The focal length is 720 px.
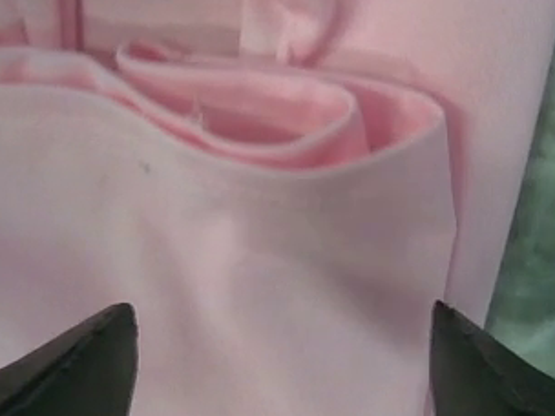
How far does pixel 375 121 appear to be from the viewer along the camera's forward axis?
0.502ft

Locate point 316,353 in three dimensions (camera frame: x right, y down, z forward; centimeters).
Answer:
(1.0, 3.6, 17.5)

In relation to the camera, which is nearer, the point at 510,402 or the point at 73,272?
the point at 510,402

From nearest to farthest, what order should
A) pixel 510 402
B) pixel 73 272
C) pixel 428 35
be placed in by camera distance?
pixel 510 402
pixel 428 35
pixel 73 272

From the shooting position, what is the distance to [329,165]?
5.99 inches

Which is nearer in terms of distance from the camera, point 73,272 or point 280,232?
point 280,232

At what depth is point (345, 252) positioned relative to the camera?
16.2 cm

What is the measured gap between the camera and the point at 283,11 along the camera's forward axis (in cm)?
15.4

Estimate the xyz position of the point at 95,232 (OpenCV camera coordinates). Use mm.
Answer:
(-46, 6, 185)

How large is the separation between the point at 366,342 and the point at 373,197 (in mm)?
39

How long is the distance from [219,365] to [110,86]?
0.08m

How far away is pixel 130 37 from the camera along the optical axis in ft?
0.60

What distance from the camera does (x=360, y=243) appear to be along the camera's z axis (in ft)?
0.53

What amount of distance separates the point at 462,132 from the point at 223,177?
53 mm

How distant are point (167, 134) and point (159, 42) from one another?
0.03 metres

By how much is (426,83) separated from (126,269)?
0.09 meters

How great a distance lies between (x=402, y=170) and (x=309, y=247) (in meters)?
0.03

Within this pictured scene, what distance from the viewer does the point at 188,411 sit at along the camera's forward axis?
197mm

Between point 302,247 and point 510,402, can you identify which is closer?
point 510,402

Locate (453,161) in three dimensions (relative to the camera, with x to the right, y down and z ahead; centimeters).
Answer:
(3.8, -1.0, 15.2)

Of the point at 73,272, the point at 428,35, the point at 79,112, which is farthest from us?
the point at 73,272

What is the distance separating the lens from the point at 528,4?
0.14 meters

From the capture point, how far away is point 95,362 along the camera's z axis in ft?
0.40
